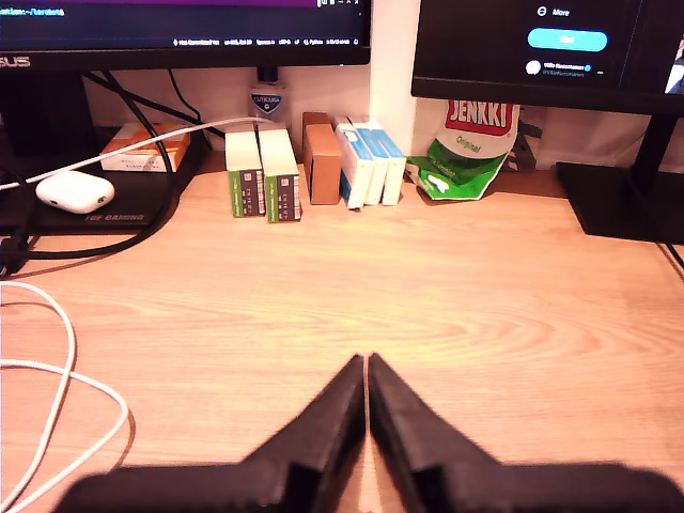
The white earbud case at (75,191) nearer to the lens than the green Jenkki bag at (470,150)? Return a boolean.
true

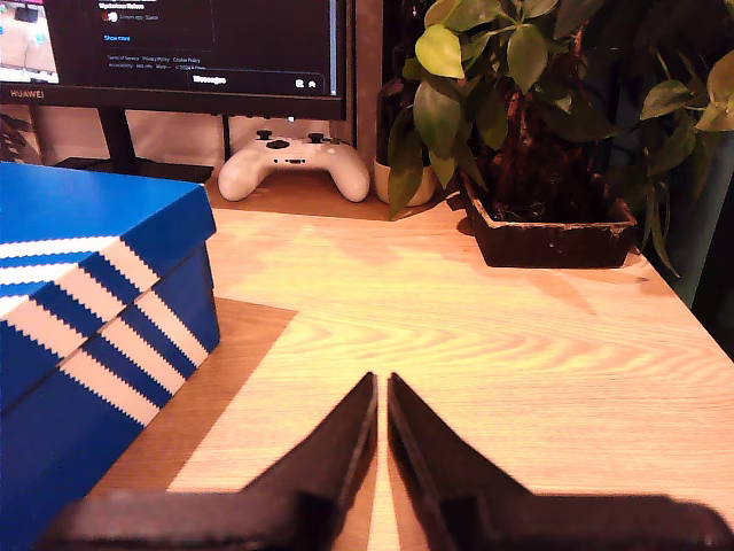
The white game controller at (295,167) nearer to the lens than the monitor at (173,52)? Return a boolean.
false

